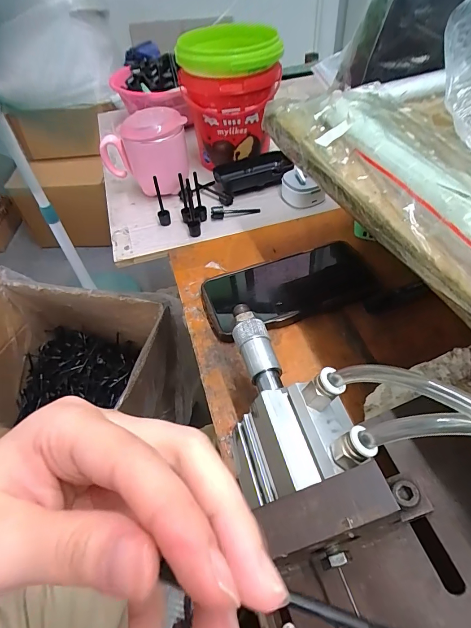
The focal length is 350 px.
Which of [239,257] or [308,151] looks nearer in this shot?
[308,151]

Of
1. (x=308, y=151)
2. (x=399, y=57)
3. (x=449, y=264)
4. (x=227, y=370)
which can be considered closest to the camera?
(x=449, y=264)

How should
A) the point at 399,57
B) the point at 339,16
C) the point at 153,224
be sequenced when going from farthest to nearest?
the point at 339,16 > the point at 153,224 > the point at 399,57

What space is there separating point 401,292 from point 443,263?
0.175m

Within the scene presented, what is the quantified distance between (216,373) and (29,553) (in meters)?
0.214

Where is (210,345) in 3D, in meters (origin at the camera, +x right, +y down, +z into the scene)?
(-0.023, 0.029, 0.326)

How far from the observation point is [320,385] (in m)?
0.177

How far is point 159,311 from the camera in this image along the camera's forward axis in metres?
0.732

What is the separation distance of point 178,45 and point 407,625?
548mm

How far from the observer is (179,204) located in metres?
0.483

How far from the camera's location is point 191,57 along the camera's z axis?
42.0 cm

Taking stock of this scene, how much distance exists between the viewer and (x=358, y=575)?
0.598ft

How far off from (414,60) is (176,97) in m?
0.360

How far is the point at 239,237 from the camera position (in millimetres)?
424

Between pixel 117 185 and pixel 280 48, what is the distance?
283mm

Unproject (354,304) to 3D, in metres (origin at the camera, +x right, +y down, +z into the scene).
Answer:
(0.111, -0.009, 0.331)

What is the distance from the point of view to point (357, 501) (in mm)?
139

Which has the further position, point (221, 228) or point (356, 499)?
point (221, 228)

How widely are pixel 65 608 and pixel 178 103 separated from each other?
657mm

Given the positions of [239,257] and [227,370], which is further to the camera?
[239,257]

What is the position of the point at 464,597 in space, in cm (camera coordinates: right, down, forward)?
(10.6, 13.1, 16.3)

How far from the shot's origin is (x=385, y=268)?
1.190 feet

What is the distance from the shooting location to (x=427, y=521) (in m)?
0.183
